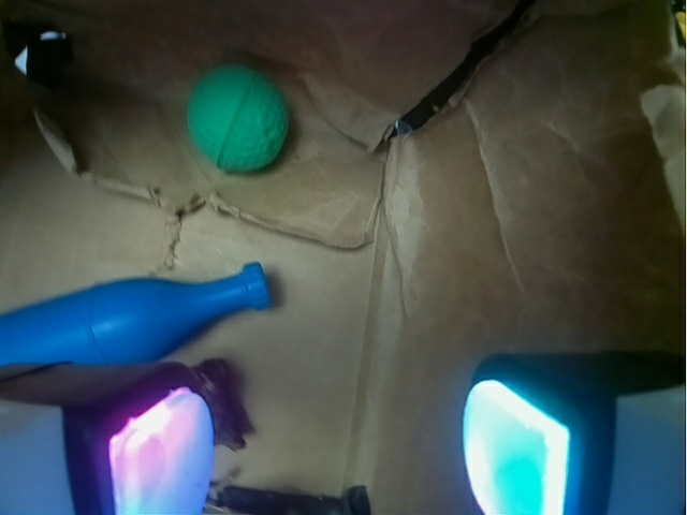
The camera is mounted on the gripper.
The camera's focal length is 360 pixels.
Does pixel (493,192) fall at a range of less than 30 centimetres from the camera? Yes or no?
Yes.
Out of pixel (553,20) and pixel (171,33), which one is the farther away?
Pixel (171,33).
Give me the range from the camera to pixel (371,141). [centimeters]
Approx. 14.7 centimetres.
Which of the two, pixel (465,361) or pixel (637,159), is further from the camera?
Pixel (465,361).
